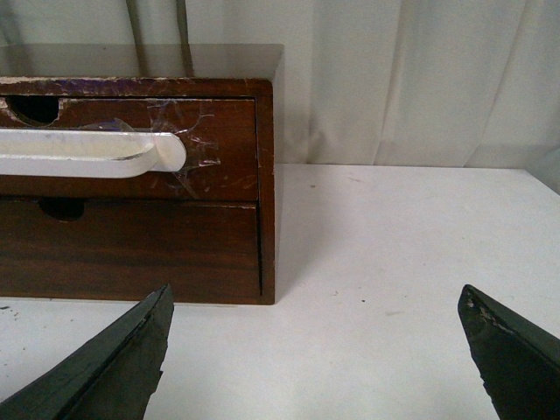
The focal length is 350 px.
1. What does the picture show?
A dark brown wooden drawer unit with a white handle stands on a white surface in front of pale fabric, with black gripper fingers at the bottom edges.
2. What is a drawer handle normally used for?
Pulling the drawer open
3. Figure out whether the point at (505, 231) or the point at (411, 79) is nearer the camera.
The point at (505, 231).
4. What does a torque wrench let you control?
How tightly a bolt is turned
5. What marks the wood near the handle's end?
Shiny, wrinkled patches that look like clear tape surround it.
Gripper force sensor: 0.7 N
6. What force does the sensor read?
0.7 N
